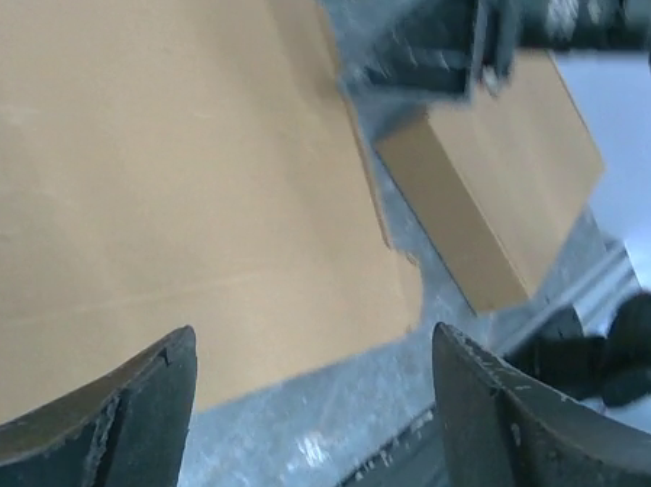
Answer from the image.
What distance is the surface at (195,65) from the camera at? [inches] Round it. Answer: 12
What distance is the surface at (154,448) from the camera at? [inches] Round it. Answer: 4
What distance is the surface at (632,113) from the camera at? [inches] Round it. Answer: 28
